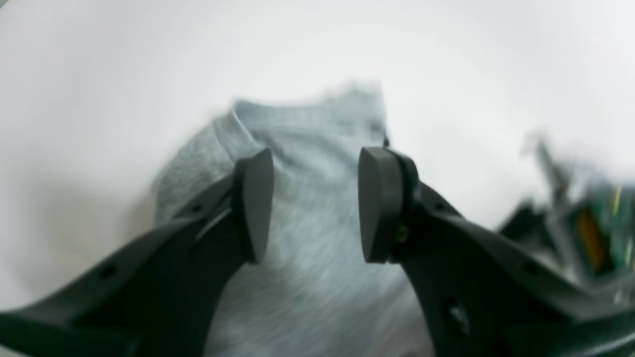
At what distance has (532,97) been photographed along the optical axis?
24.9cm

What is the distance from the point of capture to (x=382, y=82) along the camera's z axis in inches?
10.00

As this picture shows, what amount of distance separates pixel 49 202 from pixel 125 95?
11.2cm

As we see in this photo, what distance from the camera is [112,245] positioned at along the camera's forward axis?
0.22 m

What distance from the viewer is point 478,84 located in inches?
9.96

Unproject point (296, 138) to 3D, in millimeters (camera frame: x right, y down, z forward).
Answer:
(-23, -37, 236)

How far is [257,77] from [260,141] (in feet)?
0.22

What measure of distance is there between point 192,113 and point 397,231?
22.5cm

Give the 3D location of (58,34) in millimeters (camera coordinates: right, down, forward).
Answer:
(-267, -148, 266)

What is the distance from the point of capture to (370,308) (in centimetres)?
20.8

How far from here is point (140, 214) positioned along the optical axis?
0.736ft

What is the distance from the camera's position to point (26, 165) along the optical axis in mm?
232

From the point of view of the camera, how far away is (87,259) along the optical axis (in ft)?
0.70

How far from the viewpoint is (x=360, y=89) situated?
25.2 cm

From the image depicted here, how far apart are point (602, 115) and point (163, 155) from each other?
0.40 m

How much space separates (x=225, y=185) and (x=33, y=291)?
23.8 cm

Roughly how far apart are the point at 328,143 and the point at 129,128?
0.587ft

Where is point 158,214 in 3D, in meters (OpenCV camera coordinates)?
(-0.133, 0.027, 0.218)
